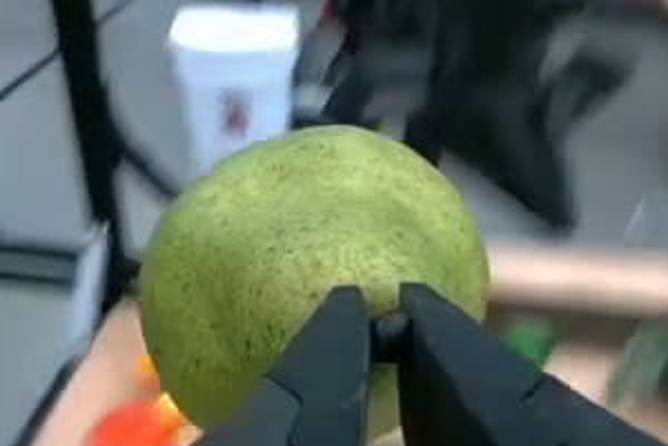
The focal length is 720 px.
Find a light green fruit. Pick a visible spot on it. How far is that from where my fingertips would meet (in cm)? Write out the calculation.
Where the fingertips would meet: at (374, 312), depth ≈ 10.9 cm
Light green fruit: at (326, 210), depth ≈ 13.7 cm
Ahead = object depth − fingertip depth = 13.7 − 10.9 = 2.8 cm
Right of the fingertips ≈ -0.6 cm
Down from the fingertips ≈ -1.4 cm
Straight-line distance = √(ahead² + right² + down²) = √(2.8² + (-0.6)² + (-1.4)²) = 3.2 cm
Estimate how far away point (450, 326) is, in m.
0.088
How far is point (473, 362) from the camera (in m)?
0.077
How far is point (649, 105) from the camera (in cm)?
338.5
